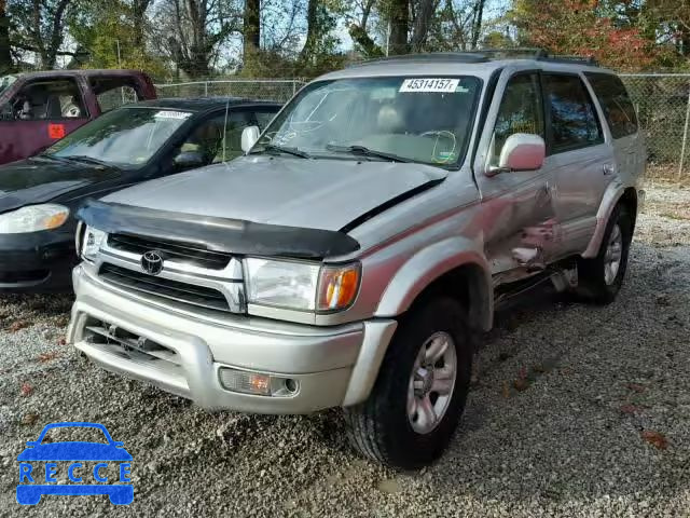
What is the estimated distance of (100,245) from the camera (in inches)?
123

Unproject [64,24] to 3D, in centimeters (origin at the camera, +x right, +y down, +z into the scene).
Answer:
(-1162, -970, 2603)

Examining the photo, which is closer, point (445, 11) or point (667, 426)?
point (667, 426)

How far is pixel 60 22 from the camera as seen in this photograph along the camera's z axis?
2594 centimetres

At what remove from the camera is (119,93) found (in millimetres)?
16422

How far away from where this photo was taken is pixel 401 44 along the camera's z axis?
19.3 meters

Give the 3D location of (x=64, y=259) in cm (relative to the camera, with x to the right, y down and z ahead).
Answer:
(-208, 0, 466)

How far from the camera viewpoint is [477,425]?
3.44 metres

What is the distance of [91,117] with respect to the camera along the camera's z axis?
794 cm

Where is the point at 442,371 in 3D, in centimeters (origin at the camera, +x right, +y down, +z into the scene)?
(48, 56, 311)

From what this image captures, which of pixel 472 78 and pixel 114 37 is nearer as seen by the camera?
pixel 472 78

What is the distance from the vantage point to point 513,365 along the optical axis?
4234mm

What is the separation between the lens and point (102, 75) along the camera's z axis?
8.18m

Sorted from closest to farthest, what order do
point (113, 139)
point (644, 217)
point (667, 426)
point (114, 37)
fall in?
1. point (667, 426)
2. point (113, 139)
3. point (644, 217)
4. point (114, 37)

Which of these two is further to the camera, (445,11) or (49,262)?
(445,11)

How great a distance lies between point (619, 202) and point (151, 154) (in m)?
4.03

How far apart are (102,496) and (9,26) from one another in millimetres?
26193

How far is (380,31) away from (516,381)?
64.9 feet

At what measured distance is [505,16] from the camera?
22.1 metres

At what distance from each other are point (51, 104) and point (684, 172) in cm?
1171

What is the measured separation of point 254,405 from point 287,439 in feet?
2.51

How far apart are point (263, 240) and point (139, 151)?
3.51 meters

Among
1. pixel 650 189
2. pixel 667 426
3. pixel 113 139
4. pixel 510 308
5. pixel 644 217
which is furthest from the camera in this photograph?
pixel 650 189
